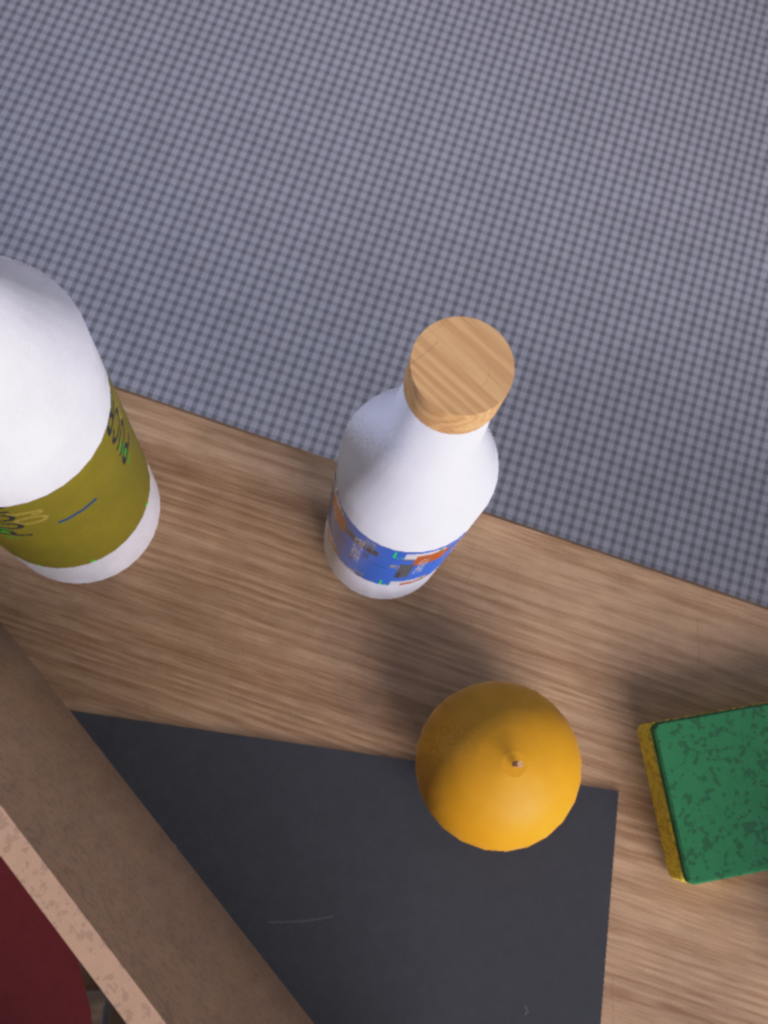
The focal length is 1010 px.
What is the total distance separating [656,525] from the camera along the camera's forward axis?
1193 mm

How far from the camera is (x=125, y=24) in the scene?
50.66 inches

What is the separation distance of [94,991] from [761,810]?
309 mm

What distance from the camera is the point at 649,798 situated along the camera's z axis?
48.9 centimetres

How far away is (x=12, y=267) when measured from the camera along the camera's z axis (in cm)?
30.1

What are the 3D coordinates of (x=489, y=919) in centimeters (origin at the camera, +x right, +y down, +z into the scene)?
(4.9, 18.9, 46.7)

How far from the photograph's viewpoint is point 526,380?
122.2 cm

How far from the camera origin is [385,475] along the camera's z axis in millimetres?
344

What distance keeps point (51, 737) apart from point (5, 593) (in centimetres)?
12.5

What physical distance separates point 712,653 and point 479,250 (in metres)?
0.849

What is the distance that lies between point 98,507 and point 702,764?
11.70 inches

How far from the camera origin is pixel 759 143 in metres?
1.338

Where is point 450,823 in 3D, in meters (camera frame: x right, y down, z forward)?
(0.028, 0.133, 0.430)

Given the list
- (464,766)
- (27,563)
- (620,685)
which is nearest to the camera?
(464,766)

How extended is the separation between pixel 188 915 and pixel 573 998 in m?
0.199

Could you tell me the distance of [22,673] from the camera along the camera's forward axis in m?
0.427

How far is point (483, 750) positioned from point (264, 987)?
0.129m

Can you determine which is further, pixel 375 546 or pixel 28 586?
pixel 28 586

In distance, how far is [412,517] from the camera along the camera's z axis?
0.355 meters

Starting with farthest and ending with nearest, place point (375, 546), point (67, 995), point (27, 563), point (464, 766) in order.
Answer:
point (27, 563), point (464, 766), point (375, 546), point (67, 995)

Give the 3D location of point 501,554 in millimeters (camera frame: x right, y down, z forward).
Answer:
(60, 22, 512)
